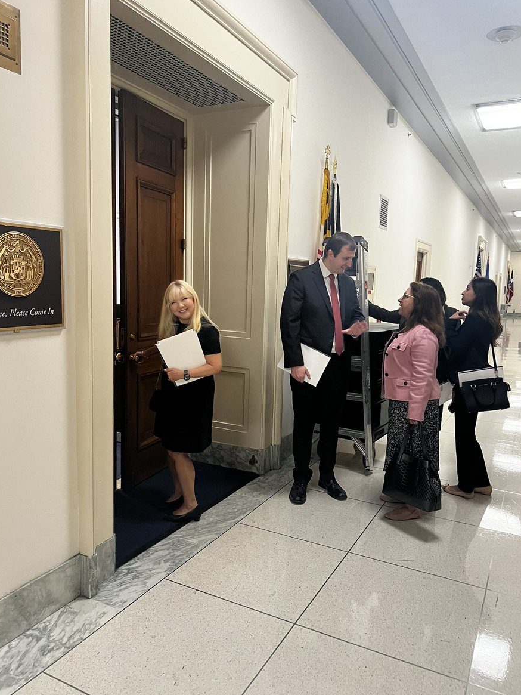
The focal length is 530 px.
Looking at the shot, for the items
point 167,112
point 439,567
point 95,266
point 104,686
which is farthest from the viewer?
point 167,112

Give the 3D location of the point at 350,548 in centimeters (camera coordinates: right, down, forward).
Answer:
(49, 111, 293)

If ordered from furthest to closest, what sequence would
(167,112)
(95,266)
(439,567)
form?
(167,112), (439,567), (95,266)

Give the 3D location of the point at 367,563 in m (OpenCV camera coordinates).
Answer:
(0.56, 1.13, 2.78)

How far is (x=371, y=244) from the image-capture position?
5.90 meters

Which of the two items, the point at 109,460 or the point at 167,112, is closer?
the point at 109,460

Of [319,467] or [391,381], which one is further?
[319,467]

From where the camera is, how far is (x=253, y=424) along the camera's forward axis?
3980mm

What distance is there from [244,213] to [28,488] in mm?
2432

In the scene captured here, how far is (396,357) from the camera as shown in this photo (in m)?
3.22

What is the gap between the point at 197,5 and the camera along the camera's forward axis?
9.28 feet

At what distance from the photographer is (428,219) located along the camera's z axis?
8587mm

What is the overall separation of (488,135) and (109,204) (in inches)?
287

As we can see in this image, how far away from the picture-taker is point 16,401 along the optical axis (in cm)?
204

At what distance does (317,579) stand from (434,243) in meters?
7.67

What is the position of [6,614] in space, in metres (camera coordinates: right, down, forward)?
(-0.97, 1.02, 2.04)

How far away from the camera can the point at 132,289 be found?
3.44 metres

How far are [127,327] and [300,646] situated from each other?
2104mm

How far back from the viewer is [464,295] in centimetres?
366

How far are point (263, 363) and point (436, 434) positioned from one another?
130cm

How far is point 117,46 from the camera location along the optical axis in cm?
282

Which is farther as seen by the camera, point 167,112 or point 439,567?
point 167,112

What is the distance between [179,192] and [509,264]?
2506 cm
